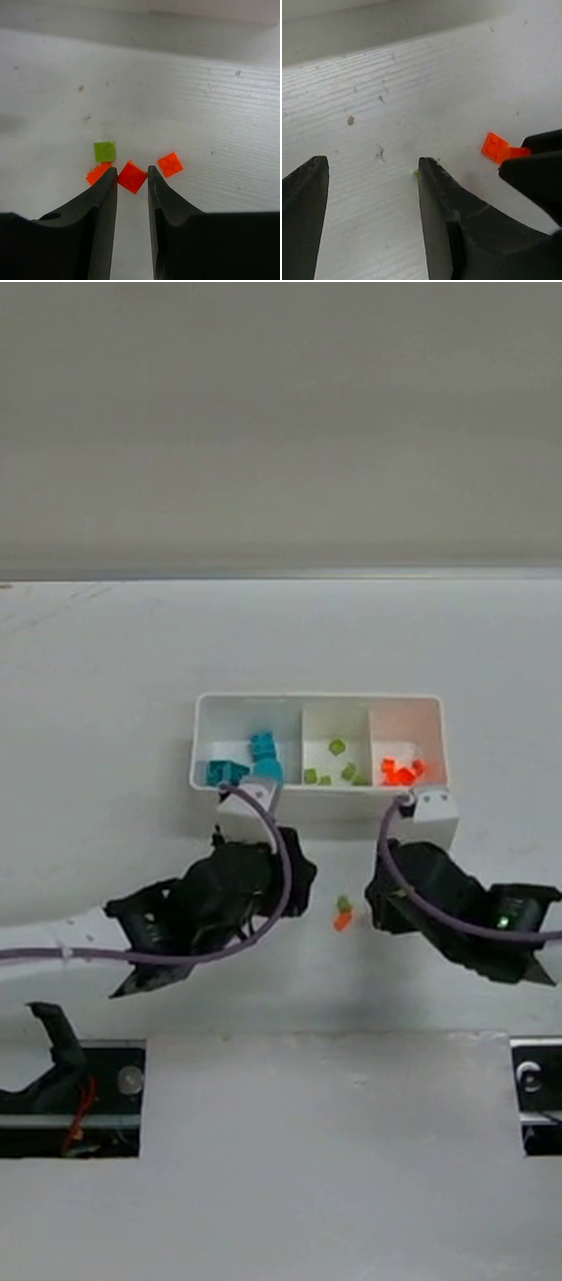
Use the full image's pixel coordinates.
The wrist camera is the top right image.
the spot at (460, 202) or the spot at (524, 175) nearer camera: the spot at (460, 202)
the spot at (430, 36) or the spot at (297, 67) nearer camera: the spot at (297, 67)
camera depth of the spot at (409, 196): 23.7 cm
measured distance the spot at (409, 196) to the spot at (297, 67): 10.2 cm
